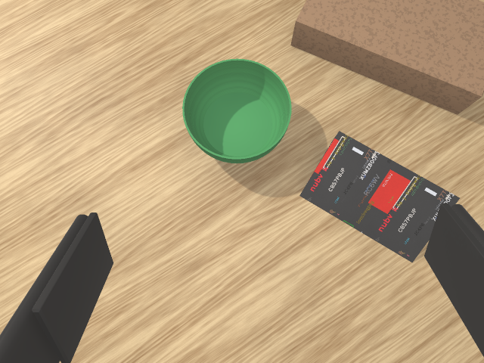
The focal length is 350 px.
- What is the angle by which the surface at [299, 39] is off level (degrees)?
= 90
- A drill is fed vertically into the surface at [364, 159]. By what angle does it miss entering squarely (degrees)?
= 25
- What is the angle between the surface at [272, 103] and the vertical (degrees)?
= 35
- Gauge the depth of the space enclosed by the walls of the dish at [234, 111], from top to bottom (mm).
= 29
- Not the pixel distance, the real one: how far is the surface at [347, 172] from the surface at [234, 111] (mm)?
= 96
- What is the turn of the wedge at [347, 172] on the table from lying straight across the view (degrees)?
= 32
